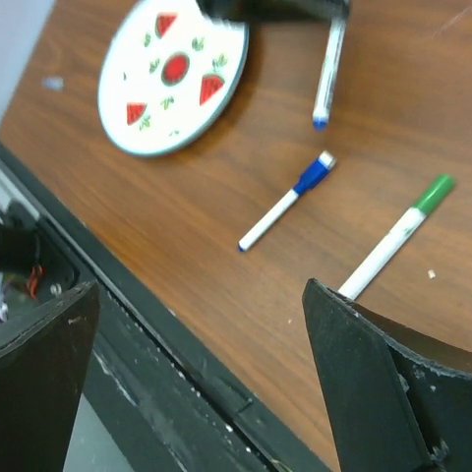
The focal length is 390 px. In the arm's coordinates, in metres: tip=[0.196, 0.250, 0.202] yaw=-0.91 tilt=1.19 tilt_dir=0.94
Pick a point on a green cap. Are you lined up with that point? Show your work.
Green cap: at (443, 184)
Going straight down, the gripper lands at: (339, 310)
Offset right in the image ≈ 0.081 m
Offset up in the image ≈ 0.084 m
Image right, in the arm's axes = (cos(yaw), sin(yaw)) = (cos(-0.91), sin(-0.91)) = (0.614, -0.790)
Image up, in the arm's axes = (-sin(yaw), cos(yaw)) = (0.790, 0.614)
Move = offset right × image right + offset up × image up = 0.081 × (0.614, -0.790) + 0.084 × (0.790, 0.614) = (0.116, -0.012) m
Goal = tip + move = (0.196, 0.250) + (0.116, -0.012) = (0.312, 0.238) m
Distance to move = √(0.116² + (-0.012)²) = 0.117 m
Lined up (within 0.02 m)? 0.117 ≥ 0.02, so no
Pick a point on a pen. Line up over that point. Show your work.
Pen: at (324, 164)
Going straight down, the gripper lands at: (339, 310)
Offset right in the image ≈ 0.001 m
Offset up in the image ≈ 0.116 m
Image right, in the arm's axes = (cos(yaw), sin(yaw)) = (cos(-0.91), sin(-0.91)) = (0.614, -0.790)
Image up, in the arm's axes = (-sin(yaw), cos(yaw)) = (0.790, 0.614)
Move = offset right × image right + offset up × image up = 0.001 × (0.614, -0.790) + 0.116 × (0.790, 0.614) = (0.092, 0.070) m
Goal = tip + move = (0.196, 0.250) + (0.092, 0.070) = (0.288, 0.320) m
Distance to move = √(0.092² + 0.070²) = 0.116 m
Lined up already (within 0.02 m)? 0.116 ≥ 0.02, so no
